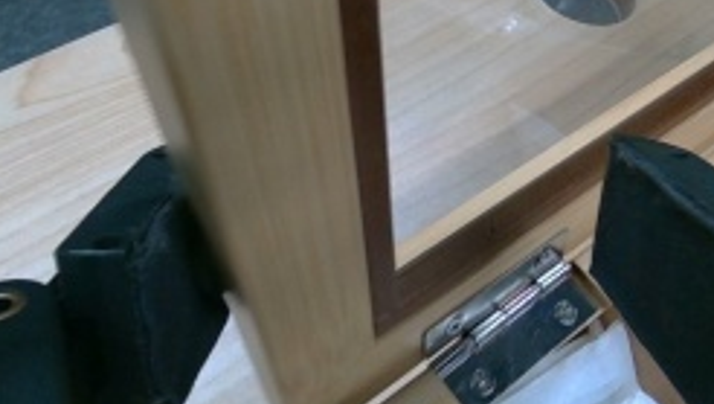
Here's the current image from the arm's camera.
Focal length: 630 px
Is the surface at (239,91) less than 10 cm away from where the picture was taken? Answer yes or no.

Yes.

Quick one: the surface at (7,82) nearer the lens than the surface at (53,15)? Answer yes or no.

Yes.

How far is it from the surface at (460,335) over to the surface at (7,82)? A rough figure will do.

About 19 cm.

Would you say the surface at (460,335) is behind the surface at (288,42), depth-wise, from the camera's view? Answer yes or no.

Yes.

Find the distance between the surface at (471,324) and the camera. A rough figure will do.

About 12 cm.

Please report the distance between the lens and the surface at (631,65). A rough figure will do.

About 27 cm.

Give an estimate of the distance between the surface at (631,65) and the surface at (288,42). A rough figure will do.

About 24 cm.

